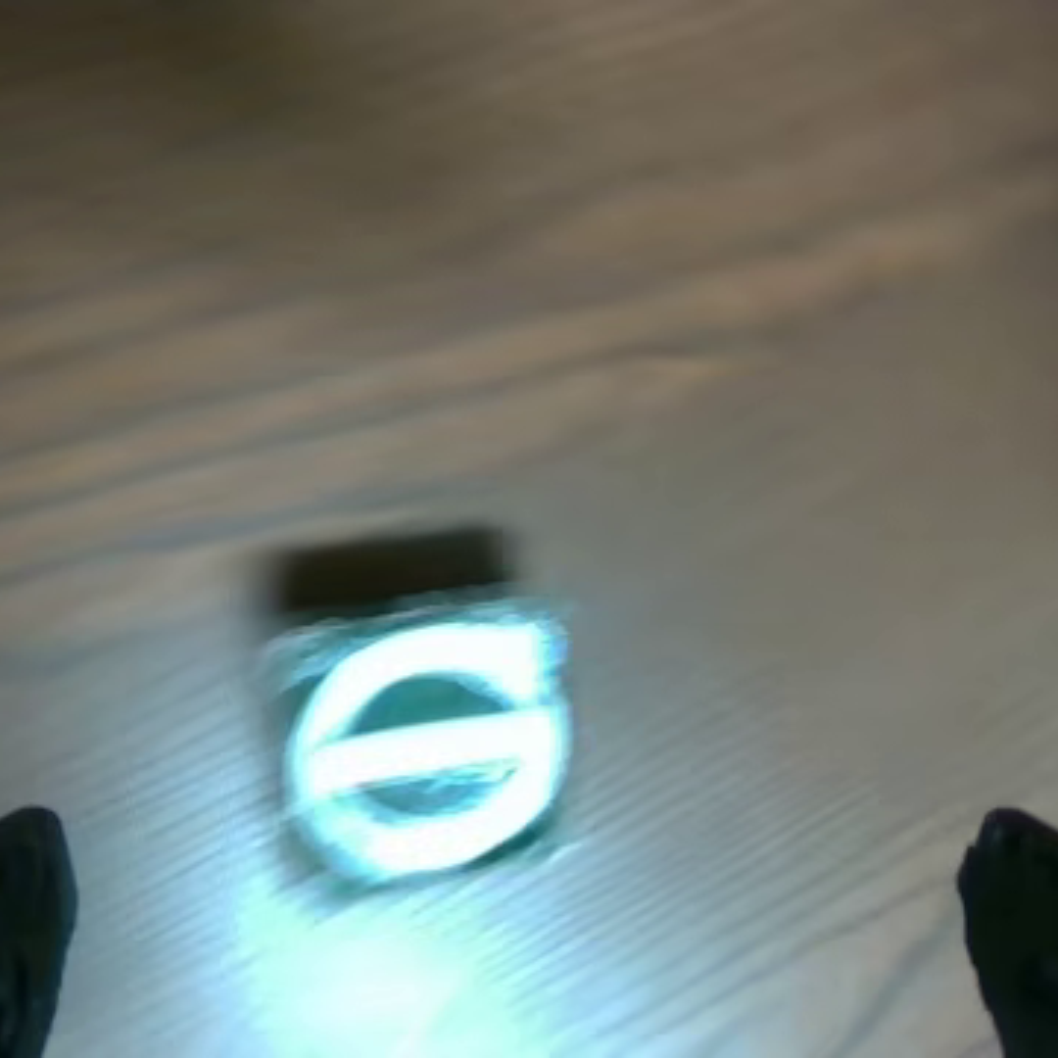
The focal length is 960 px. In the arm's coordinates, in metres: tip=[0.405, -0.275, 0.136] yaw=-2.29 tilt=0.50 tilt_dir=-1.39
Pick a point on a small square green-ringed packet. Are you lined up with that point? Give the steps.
Small square green-ringed packet: pixel (424, 745)
Where the gripper would land: (315, 631)
Error right in the picture: about 0.027 m
Error up in the picture: about -0.031 m
Picture right, in the arm's axes = (cos(yaw), sin(yaw)) = (cos(-2.29), sin(-2.29)) = (-0.659, -0.752)
Picture up, in the arm's axes = (-sin(yaw), cos(yaw)) = (0.752, -0.659)
Move = error right * picture right + error up * picture up = 0.027 * (-0.659, -0.752) + (-0.031) * (0.752, -0.659) = (-0.041, 0.000) m
New position = tip + move = (0.405, -0.275) + (-0.041, 0.000) = (0.364, -0.275) m
Distance to move = sqrt((-0.041)^2 + 0.000^2) = 0.041 m
Lined up (within 0.02 m)? 0.041 >= 0.02, so no
